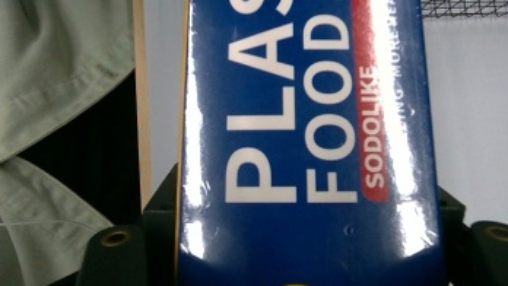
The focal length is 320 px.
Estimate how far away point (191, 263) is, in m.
0.07
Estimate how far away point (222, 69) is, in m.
0.08
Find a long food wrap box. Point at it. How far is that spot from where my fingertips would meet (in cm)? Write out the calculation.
Where the fingertips would meet: at (287, 171), depth ≈ 11.2 cm
Long food wrap box: at (311, 251), depth ≈ 7.0 cm
Forward = object depth - fingertip depth = 7.0 - 11.2 = -4.2 cm
Right of the fingertips ≈ 0.2 cm
Down from the fingertips ≈ 1.5 cm
Distance = sqrt(forward^2 + right^2 + down^2) = sqrt((-4.2)^2 + 0.2^2 + 1.5^2) = 4.5 cm
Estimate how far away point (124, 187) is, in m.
0.32
